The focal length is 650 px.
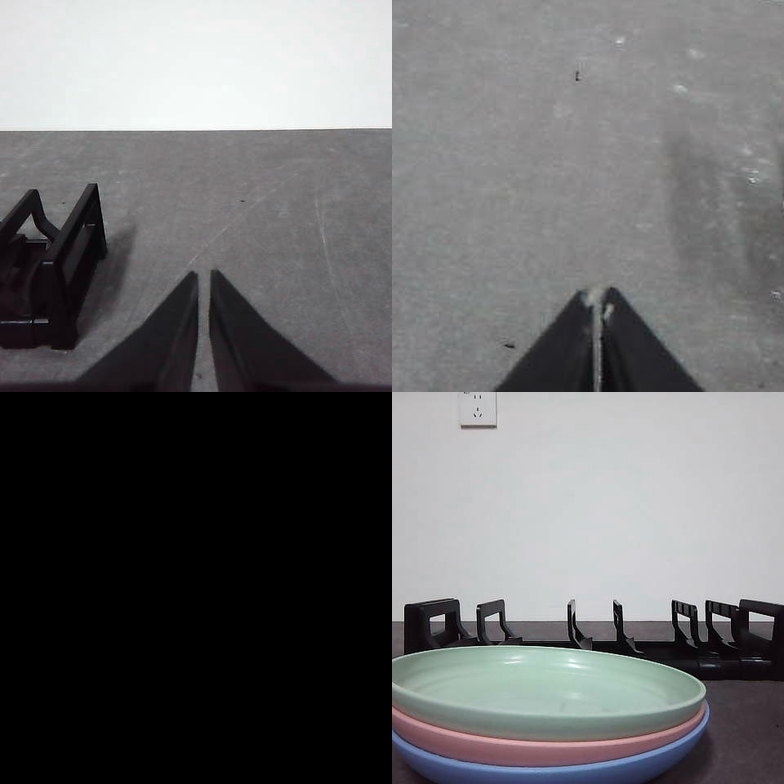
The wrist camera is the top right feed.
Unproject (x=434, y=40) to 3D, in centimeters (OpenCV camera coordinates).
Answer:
(-11.2, -11.4, 46.9)

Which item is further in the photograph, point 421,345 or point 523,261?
point 523,261

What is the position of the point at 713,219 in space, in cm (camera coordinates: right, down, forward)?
(6.8, 1.2, 35.2)

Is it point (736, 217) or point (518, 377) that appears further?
point (736, 217)

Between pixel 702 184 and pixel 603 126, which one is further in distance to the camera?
pixel 603 126

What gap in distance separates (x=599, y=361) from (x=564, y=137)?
0.271m

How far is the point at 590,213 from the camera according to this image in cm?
33.8

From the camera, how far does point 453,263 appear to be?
29.4 centimetres

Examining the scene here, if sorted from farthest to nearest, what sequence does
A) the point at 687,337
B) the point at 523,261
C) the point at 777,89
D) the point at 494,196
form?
the point at 777,89, the point at 494,196, the point at 523,261, the point at 687,337

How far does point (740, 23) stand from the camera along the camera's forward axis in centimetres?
60.3

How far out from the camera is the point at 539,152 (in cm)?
37.6

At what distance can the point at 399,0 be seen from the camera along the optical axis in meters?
0.516

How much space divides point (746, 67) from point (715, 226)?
8.69 inches

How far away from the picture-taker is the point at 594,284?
0.976ft

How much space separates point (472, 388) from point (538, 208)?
0.111 metres

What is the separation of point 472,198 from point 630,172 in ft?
0.309

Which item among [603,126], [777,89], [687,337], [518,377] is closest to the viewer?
[518,377]

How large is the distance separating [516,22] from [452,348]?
33.2cm

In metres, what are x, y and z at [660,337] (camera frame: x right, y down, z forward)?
(0.031, 0.060, 0.279)

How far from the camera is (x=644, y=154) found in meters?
0.393

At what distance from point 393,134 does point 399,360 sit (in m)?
0.157

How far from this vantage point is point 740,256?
13.02 inches

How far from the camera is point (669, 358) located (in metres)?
0.096
